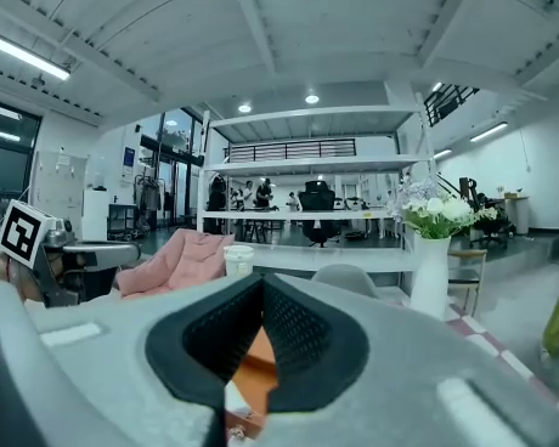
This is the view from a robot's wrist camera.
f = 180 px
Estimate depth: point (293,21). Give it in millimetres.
1124 mm.
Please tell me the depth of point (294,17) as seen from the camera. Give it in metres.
1.079 m.
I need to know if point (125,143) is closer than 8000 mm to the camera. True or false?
True.
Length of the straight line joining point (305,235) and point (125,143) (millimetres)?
4569 mm.
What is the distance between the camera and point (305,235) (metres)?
2.617 m.
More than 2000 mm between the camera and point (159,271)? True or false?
False.
